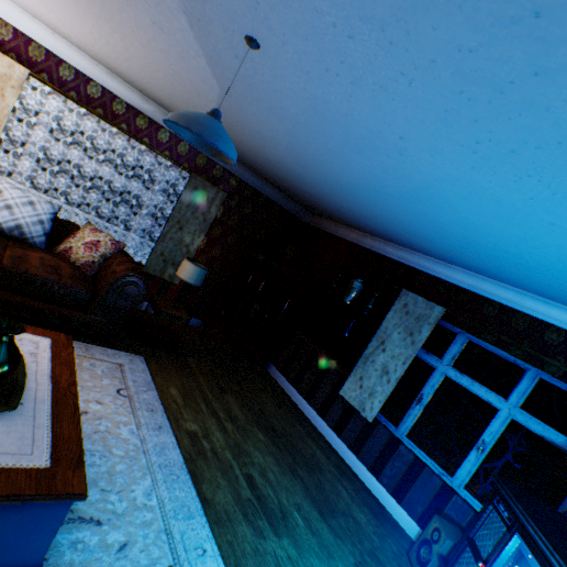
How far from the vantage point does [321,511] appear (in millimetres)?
3749

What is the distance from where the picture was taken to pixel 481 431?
14.6 ft

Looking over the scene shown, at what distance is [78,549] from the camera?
6.74 feet

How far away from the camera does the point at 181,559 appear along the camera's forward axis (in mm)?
2357

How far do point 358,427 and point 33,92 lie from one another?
6.50m

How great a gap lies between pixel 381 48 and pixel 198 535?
3297mm

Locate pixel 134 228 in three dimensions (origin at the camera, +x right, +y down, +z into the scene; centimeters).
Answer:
(-255, -94, 593)

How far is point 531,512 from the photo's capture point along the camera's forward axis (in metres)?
2.78

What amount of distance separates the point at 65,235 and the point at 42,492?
411 centimetres

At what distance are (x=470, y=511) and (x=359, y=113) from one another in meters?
4.27

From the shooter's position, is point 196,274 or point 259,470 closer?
point 259,470

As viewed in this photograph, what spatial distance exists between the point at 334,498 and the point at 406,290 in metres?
2.98

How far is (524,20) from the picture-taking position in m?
1.13

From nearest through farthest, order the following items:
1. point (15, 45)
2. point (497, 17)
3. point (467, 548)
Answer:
point (497, 17)
point (467, 548)
point (15, 45)

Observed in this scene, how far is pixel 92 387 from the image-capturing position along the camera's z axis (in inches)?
140

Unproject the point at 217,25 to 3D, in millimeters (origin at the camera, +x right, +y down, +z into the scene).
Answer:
(-406, -1548, 2147)

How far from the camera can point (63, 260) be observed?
4.45 metres

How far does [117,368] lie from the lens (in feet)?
13.5

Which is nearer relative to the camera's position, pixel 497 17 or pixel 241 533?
pixel 497 17

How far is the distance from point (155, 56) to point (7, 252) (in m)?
2.68

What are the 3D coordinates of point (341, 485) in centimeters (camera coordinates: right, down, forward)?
(73, 259, 446)

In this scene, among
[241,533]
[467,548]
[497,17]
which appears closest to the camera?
[497,17]

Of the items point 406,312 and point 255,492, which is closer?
point 255,492
